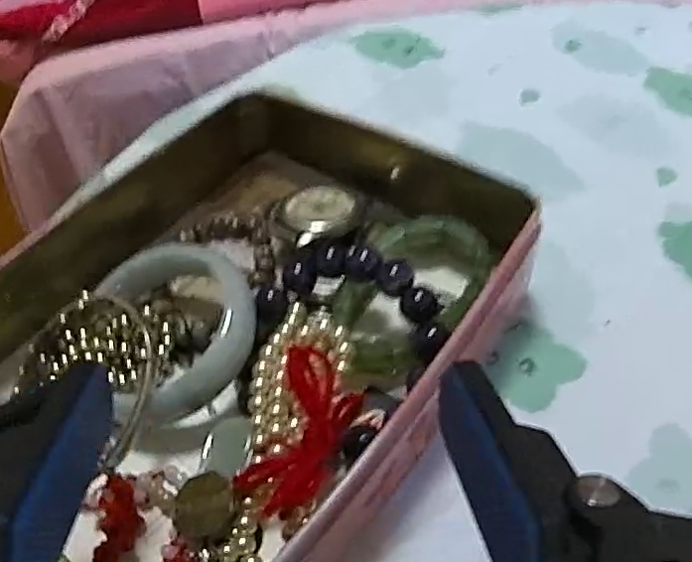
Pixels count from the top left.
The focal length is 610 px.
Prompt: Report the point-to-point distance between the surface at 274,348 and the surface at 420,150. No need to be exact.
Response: About 9cm.

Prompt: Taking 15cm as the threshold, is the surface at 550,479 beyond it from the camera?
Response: No.

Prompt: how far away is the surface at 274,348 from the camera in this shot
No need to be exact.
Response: About 20cm.

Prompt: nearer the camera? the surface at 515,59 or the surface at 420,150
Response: The surface at 420,150.

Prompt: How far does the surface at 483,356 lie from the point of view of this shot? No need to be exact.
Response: About 21cm.

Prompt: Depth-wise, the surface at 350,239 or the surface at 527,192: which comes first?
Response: The surface at 527,192.

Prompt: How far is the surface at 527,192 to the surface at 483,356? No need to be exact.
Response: About 6cm.

